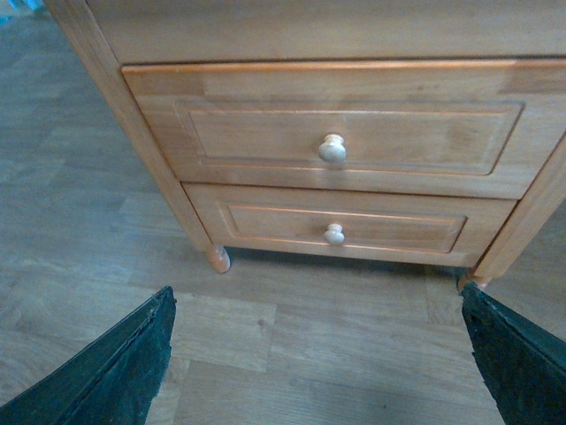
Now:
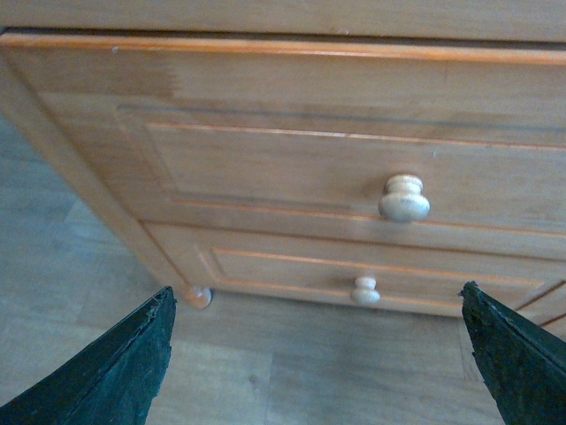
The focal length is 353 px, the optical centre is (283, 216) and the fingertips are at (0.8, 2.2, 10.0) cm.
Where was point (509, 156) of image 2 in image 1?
[383, 118]
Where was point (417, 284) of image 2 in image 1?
[371, 228]
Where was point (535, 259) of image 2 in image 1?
[436, 197]
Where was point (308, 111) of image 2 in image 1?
[273, 98]
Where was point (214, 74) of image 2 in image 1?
[224, 81]
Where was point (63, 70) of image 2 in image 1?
[150, 83]
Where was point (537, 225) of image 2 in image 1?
[422, 167]
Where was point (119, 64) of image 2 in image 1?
[179, 78]
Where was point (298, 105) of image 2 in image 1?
[267, 95]
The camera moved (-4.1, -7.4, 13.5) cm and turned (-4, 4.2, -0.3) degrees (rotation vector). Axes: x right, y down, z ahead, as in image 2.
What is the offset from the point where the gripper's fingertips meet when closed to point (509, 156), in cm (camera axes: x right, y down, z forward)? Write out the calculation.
Match in image 1: (383, 118)
Lens distortion: small
Corrected for the turn = (383, 118) rotated by (4, -4.2, 0.3) degrees = (358, 93)
Disparity in x = 358 - 509 = -151 px
Pixels from centre = 358 - 283 = 75 px
Depth = (focal length * move right - pixels from centre * move ahead) / disparity = (353 * (-4.1) - 75 * 13.5) / (-151) = (-1447.3 - 1012.5) / (-151) = -2459.8 / (-151) = 16.3 cm
Right of the camera ≈ 10.6 cm
Down from the camera ≈ -2.8 cm
From the fingertips = (right, down, depth) - fingertips = (10.6, -2.8, 16.3) - (0.8, 2.2, 10.0) = (9.8, -5.0, 6.3) cm
Between the fingers? no
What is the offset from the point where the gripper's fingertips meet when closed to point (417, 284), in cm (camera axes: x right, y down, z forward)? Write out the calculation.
Match in image 1: (371, 228)
Lens distortion: small
Corrected for the turn = (371, 228) rotated by (4, -4.2, 0.3) degrees = (344, 204)
Disparity in y = 204 - 284 = -80 px
Pixels from centre = 204 - 216 = -12 px
Depth = (focal length * move down - pixels from centre * move ahead) / disparity = (353 * (-7.4) - (-12) * 13.5) / (-80) = (-2612.2 - (-162)) / (-80) = -2450.2 / (-80) = 30.6 cm
Right of the camera = (x - centre x) * depth / focal length = (417 - 283) * 30.6 / 353 = 11.6 cm
Down from the camera = (y - centre y) * depth / focal length = (284 - 216) * 30.6 / 353 = 5.9 cm
From the fingertips = (right, down, depth) - fingertips = (11.6, 5.9, 30.6) - (0.8, 2.2, 10.0) = (10.8, 3.7, 20.6) cm
Between the fingers? no
